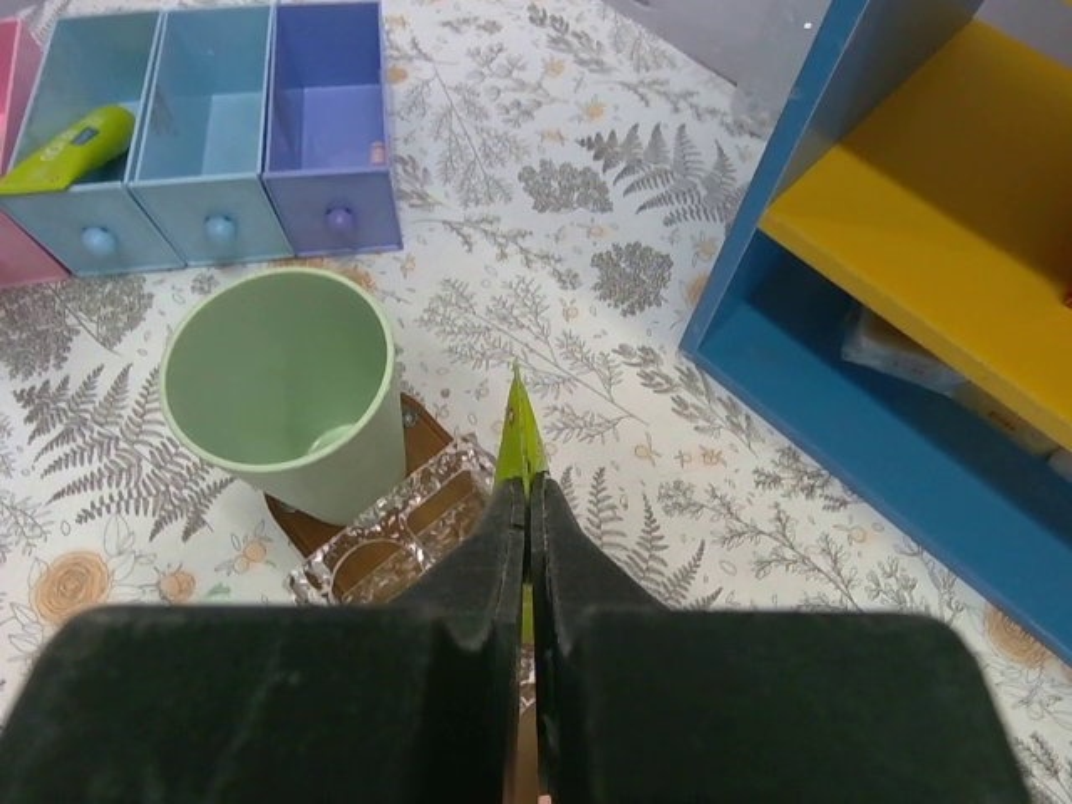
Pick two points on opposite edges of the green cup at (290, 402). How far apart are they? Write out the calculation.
Physical size: about 8.6 cm
Edge pixels: (248, 481), (354, 283)
Apparent size = sqrt((354 - 248)^2 + (481 - 283)^2) = 225 px
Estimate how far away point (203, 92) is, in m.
0.497
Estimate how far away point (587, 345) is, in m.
0.433
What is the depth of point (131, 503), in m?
0.379
